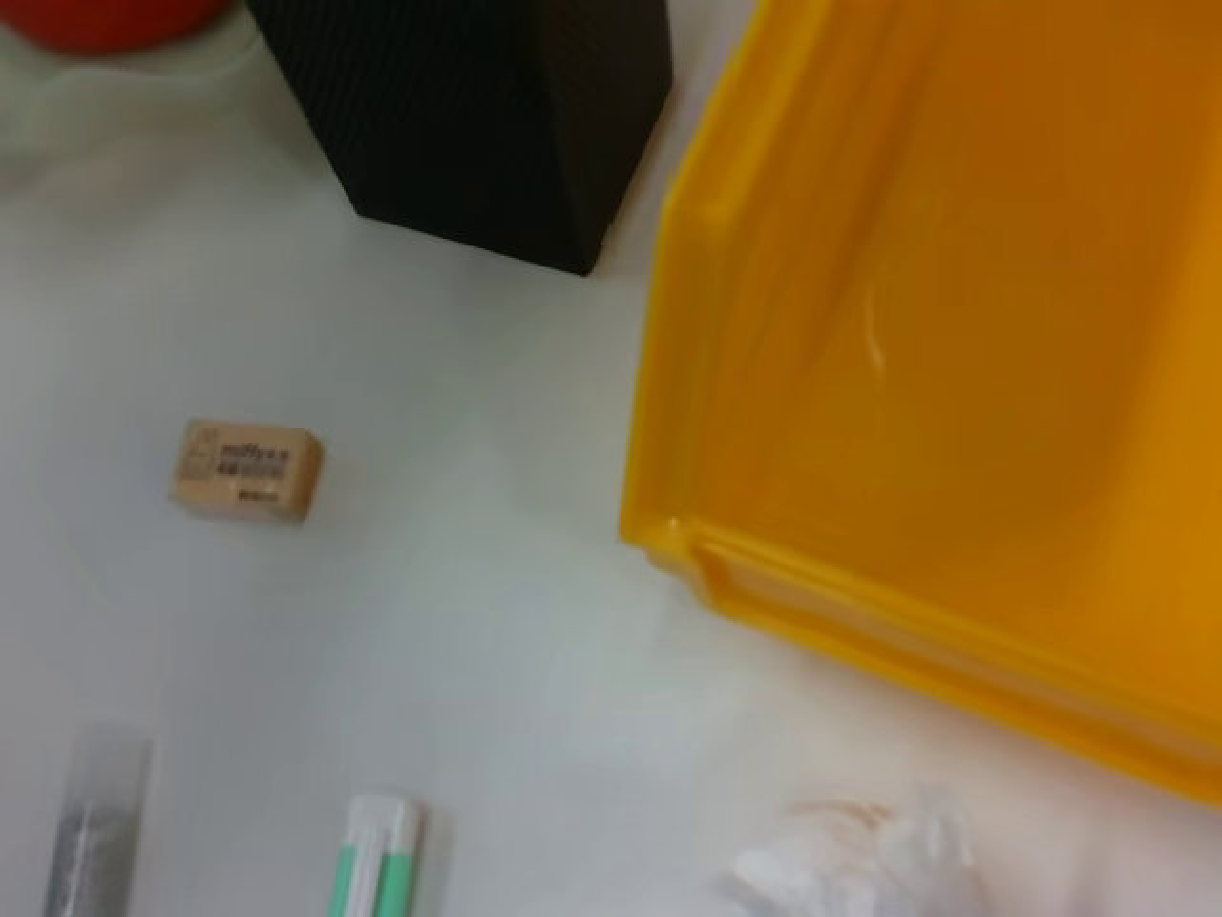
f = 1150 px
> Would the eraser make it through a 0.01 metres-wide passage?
No.
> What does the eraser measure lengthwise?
0.033 metres.
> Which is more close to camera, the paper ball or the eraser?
The paper ball.
